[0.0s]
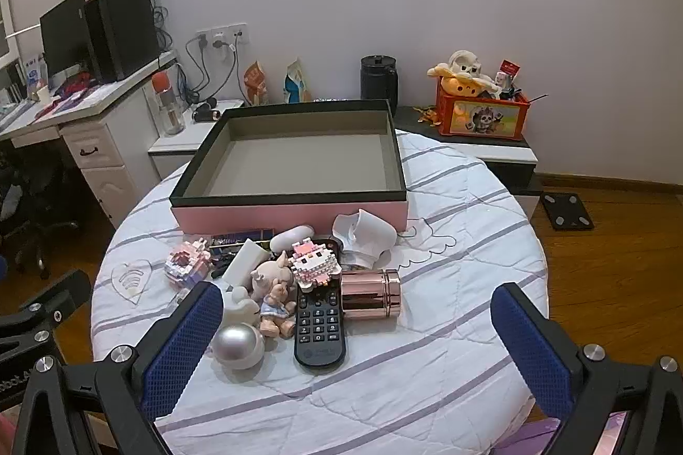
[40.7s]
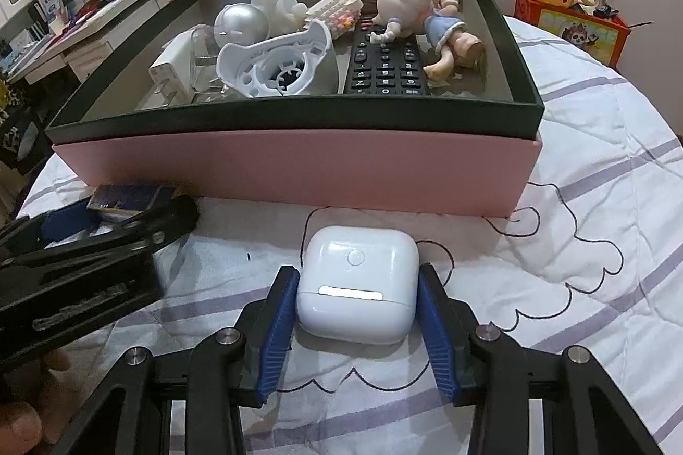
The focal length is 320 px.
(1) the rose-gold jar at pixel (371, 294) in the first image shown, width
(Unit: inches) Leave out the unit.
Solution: 2.0
